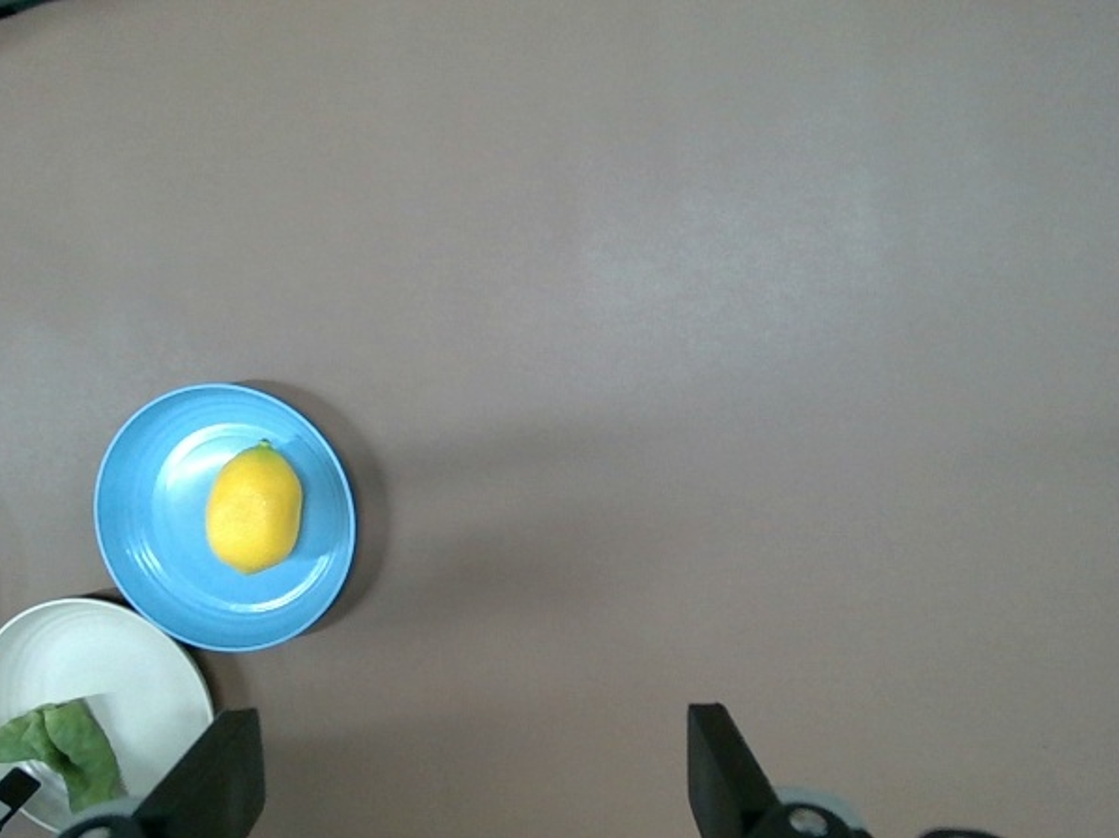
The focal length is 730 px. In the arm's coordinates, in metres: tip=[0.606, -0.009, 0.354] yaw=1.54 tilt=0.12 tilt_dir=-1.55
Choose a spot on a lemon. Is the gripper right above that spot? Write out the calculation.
Lemon: pixel (251, 515)
Spot straight below the gripper: (563, 474)
Error right in the image ≈ -0.203 m
Error up in the image ≈ -0.018 m
Image right, in the arm's axes = (cos(yaw), sin(yaw)) = (cos(1.54), sin(1.54)) = (0.031, 1.000)
Image up, in the arm's axes = (-sin(yaw), cos(yaw)) = (-1.000, 0.031)
Move = error right × image right + error up × image up = -0.203 × (0.031, 1.000) + (-0.018) × (-1.000, 0.031) = (0.012, -0.204) m
Goal = tip + move = (0.606, -0.009) + (0.012, -0.204) = (0.618, -0.213) m
Length of the move = √(0.012² + (-0.204)²) = 0.204 m
Lined up (within 0.02 m)? 0.204 ≥ 0.02, so no
